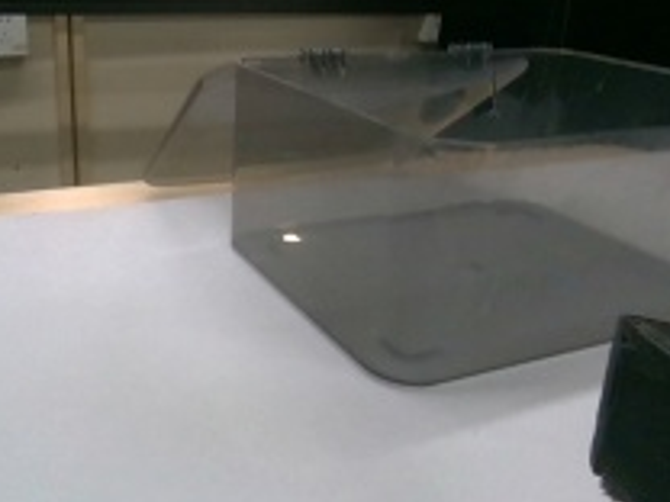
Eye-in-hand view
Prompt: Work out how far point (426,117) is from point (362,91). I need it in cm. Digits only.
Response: 5.2

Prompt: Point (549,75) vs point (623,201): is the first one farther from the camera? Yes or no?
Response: yes

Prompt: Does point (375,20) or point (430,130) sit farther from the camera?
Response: point (375,20)

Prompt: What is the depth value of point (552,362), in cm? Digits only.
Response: 31.6

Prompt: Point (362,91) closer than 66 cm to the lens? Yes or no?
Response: yes

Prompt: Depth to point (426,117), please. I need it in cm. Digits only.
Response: 44.6

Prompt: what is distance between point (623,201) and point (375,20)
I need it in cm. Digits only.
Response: 156.0

